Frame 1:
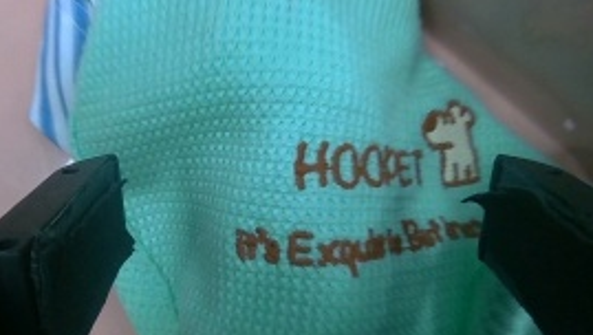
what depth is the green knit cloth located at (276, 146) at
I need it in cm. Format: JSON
{"estimate_cm": 10.0}

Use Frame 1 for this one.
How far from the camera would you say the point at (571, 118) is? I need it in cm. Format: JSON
{"estimate_cm": 13.9}

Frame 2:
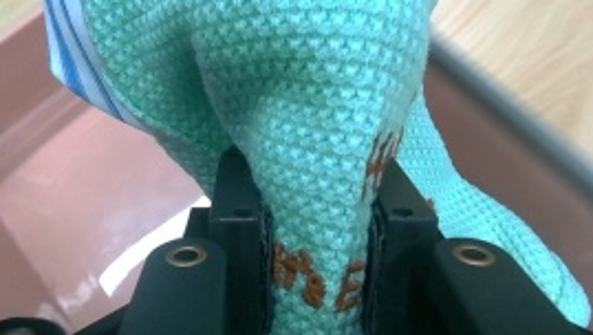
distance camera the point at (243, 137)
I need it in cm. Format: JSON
{"estimate_cm": 9.0}

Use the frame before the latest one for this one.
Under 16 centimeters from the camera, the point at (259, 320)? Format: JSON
{"estimate": true}

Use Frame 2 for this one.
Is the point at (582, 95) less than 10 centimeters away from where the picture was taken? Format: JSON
{"estimate": false}

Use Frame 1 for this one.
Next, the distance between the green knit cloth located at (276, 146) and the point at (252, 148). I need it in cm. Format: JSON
{"estimate_cm": 0.5}

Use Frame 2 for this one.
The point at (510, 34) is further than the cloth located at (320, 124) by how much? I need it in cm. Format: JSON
{"estimate_cm": 20.1}

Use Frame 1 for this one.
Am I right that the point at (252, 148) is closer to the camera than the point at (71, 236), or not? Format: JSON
{"estimate": false}

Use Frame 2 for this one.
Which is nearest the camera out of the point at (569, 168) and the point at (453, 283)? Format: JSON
{"estimate": "point at (453, 283)"}

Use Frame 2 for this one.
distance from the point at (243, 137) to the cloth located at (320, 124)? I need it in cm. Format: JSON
{"estimate_cm": 1.9}

